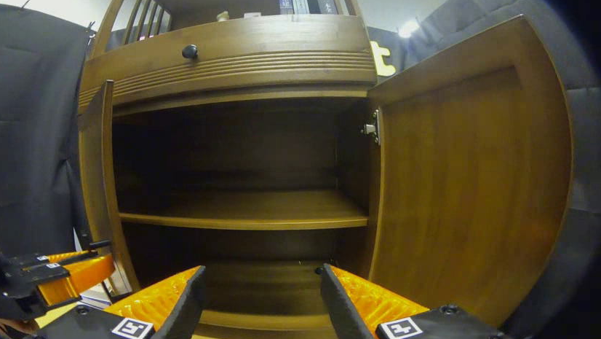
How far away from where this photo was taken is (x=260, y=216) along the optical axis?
39.0cm

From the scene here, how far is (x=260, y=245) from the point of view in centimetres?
71.7

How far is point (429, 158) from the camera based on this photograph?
208 mm

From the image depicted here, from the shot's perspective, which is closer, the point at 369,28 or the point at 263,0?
the point at 263,0

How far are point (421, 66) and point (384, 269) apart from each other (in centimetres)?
29.4

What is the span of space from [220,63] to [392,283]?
16.83 inches

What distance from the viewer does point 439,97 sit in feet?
0.584

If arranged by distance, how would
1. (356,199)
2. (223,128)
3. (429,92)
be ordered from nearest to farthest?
(429,92) < (356,199) < (223,128)

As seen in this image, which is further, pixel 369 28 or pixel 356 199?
pixel 369 28

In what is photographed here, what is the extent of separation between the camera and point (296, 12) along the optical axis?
0.419 m

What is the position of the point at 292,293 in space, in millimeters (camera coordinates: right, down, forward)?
(-10, 371, 541)

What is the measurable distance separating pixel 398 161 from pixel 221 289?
58.2cm

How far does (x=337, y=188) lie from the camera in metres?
0.650

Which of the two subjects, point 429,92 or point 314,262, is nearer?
point 429,92

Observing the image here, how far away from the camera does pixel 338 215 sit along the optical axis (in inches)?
15.24

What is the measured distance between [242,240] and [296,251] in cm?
18.1

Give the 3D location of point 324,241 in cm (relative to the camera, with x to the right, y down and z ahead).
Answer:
(8.3, 25.9, 71.3)

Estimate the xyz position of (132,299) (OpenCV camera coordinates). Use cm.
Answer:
(-8.2, 7.7, 7.8)

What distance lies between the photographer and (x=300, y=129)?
66.2 centimetres

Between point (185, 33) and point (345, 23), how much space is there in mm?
264

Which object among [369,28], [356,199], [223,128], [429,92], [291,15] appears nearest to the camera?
[429,92]

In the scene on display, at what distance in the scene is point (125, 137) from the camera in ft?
1.475

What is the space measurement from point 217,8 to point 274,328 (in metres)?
1.124
